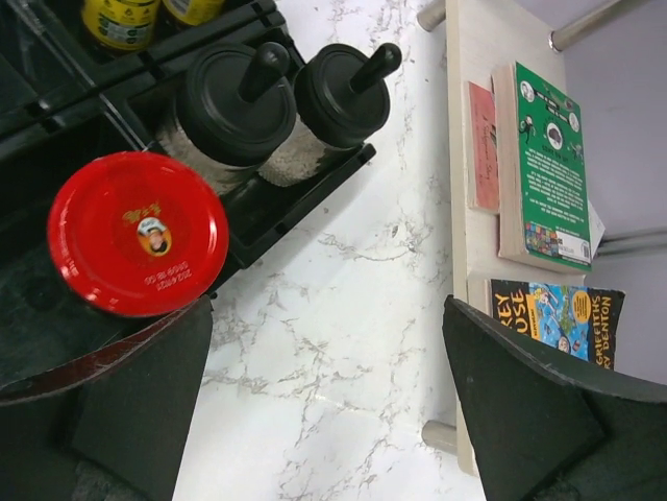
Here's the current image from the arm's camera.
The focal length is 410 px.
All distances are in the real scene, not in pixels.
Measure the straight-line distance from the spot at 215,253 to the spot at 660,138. 61.2cm
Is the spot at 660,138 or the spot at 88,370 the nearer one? the spot at 88,370
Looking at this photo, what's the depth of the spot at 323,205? 37.0cm
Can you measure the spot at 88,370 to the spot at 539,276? 41.9cm
